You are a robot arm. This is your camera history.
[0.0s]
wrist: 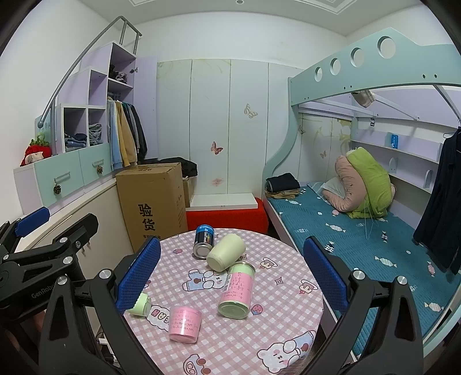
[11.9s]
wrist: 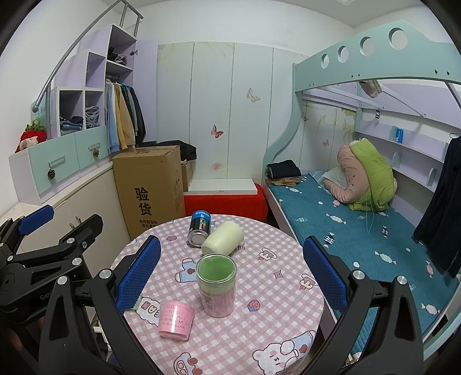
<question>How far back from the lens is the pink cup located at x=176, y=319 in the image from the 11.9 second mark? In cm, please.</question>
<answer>approx. 23.2cm</answer>
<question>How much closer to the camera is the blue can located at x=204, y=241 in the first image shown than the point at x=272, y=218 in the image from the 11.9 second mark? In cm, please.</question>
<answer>112.1cm</answer>
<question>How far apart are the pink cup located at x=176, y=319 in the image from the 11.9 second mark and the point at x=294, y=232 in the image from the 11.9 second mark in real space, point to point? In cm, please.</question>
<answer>approx. 93.3cm</answer>
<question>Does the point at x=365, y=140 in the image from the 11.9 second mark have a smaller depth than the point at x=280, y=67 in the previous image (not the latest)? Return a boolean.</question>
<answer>true</answer>
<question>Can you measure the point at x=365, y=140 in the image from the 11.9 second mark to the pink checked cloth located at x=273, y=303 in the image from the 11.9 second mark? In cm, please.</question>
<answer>approx. 162.0cm</answer>
